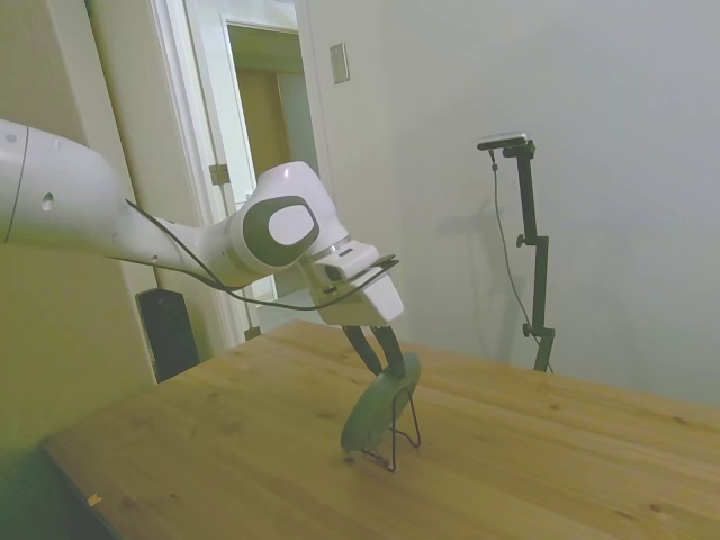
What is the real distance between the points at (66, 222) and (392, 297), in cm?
36.9
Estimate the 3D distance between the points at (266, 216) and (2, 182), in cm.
24.8
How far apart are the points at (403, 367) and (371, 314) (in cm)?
10.8
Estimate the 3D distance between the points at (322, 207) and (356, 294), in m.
0.129
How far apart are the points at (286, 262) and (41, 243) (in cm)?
25.0
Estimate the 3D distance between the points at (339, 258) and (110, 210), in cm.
27.8
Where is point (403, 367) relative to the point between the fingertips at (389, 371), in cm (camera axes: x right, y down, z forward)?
1.7, -1.6, -4.0
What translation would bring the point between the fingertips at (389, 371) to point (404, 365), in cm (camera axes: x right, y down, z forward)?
1.9, -1.9, -3.9
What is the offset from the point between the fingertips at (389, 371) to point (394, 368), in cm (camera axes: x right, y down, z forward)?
0.3, -1.6, -4.6
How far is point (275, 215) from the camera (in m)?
0.539
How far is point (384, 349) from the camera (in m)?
0.637
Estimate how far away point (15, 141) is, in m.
0.372
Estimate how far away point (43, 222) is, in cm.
38.8
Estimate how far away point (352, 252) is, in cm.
60.3
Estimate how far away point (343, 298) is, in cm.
64.8
